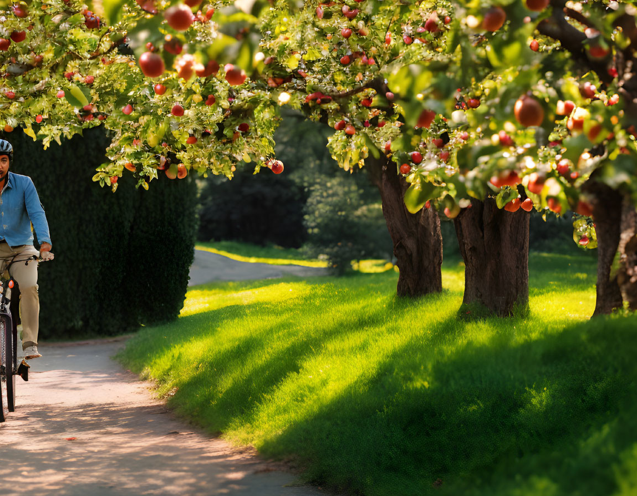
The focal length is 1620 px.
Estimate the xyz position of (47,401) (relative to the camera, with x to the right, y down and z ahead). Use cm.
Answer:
(-279, 159, 1672)

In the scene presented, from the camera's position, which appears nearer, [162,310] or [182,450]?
[182,450]

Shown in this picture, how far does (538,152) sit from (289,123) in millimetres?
53112

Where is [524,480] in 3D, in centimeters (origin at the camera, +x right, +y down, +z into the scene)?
(104, 117, 820)

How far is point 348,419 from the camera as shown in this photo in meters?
11.4

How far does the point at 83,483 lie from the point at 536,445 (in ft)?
9.72

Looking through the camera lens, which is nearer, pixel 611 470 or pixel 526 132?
pixel 611 470

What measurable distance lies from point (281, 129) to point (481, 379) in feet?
207

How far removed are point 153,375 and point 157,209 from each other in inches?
398

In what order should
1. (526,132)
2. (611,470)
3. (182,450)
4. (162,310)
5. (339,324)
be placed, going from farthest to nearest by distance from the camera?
(162,310), (339,324), (182,450), (526,132), (611,470)

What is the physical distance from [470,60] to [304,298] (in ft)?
60.5

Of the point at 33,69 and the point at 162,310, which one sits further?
the point at 162,310

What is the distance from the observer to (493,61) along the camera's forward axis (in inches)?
293

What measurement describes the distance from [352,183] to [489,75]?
141ft

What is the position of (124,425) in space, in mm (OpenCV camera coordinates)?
(-1732, 1581, 14476)

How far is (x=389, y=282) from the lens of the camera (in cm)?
3134

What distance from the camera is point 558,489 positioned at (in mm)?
7601

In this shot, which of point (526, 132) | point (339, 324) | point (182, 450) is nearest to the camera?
point (526, 132)

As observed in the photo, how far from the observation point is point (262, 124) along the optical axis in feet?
49.3

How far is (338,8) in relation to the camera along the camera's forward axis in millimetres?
14076

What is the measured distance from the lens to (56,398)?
1719 cm

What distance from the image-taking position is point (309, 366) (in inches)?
560

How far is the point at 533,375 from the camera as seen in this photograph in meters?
10.7
